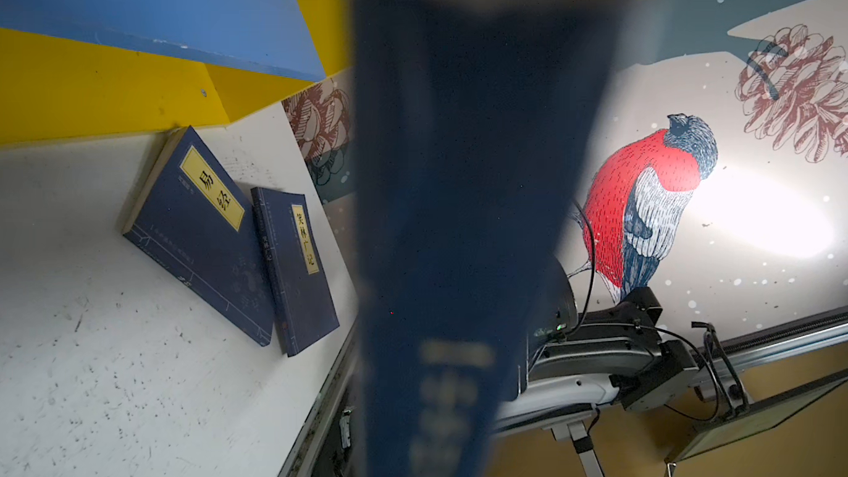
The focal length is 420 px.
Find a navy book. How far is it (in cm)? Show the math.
Pixel: (306, 312)
Edge pixels: (280, 192), (312, 343)
Size in pixels = sqrt((312 - 280)**2 + (343 - 192)**2) = 154 px
Physical size ~ 18.4 cm
Distance = focal length * physical size / size in pixels = 420 * 18.4 / 154 = 50.2 cm
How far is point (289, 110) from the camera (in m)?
0.801
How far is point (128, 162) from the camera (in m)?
0.349
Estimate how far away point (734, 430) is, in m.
0.687
